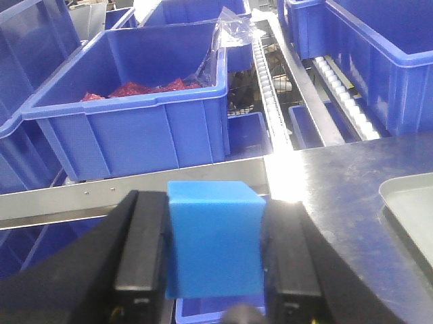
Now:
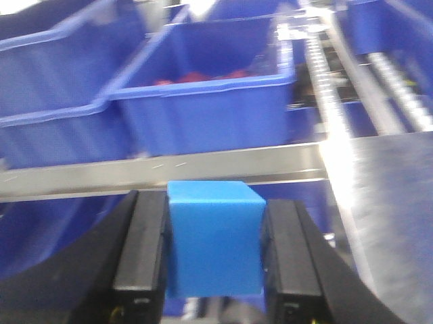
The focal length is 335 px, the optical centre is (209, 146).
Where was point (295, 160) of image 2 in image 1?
[239, 177]
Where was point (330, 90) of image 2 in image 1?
[273, 98]
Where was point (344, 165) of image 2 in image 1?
[287, 182]
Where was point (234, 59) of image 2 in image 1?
[175, 67]
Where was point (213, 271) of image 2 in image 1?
moved
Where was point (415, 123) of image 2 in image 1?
[358, 130]
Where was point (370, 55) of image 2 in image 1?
[313, 59]
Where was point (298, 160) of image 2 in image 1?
[241, 176]
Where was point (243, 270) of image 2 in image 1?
moved
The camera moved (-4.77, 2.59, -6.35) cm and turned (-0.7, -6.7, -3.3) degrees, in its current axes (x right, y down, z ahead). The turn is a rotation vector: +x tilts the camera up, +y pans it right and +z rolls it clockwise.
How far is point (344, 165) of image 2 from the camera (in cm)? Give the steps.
In image 1: (287, 182)
Lens distortion: small
With the camera's turn undone = (287, 182) rotated by (0.7, 6.7, 3.3) degrees = (327, 185)
Shift in y = 185 − 165 = 20 px
Pixels from centre = 185 − 146 = 39 px
Depth = (focal length × move down − pixels from centre × move ahead) ÷ shift = (335 × 2.59 − 39 × (-6.35)) ÷ 20 = (867.65 − (-247.65)) ÷ 20 = 1115.3 ÷ 20 = 55.8 cm
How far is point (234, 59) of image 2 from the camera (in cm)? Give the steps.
In image 1: (175, 67)
Lens distortion: small
With the camera's turn undone = (175, 67) rotated by (0.7, 6.7, 3.3) degrees = (219, 62)
Shift in x = 219 − 234 = -15 px
Pixels from centre = 219 − 209 = 10 px
Depth = (focal length × move right − pixels from centre × move ahead) ÷ shift = (335 × (-4.77) − 10 × (-6.35)) ÷ (-15) = (-1597.95 − (-63.5)) ÷ (-15) = -1534.45 ÷ (-15) = 102.3 cm
